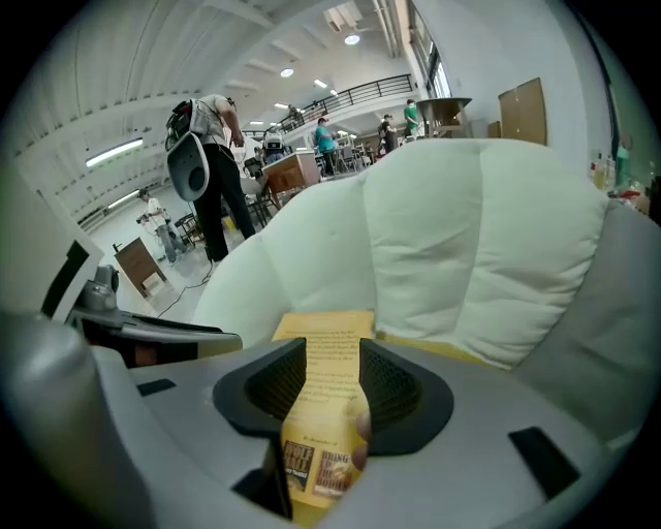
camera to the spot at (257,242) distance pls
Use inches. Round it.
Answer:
approximately 13 in
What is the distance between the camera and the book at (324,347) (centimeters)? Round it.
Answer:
approximately 19 cm
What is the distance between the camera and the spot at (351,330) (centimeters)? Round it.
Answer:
approximately 20 cm
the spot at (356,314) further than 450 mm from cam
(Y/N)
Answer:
N
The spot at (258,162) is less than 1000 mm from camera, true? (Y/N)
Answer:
N
